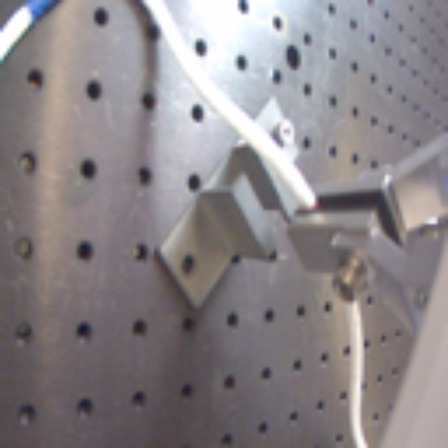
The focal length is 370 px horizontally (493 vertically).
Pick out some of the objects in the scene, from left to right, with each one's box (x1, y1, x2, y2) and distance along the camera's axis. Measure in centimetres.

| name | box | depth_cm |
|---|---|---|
| metal pegboard | [0, 0, 448, 448] | 13.9 |
| gray metal bracket | [158, 102, 298, 308] | 16.1 |

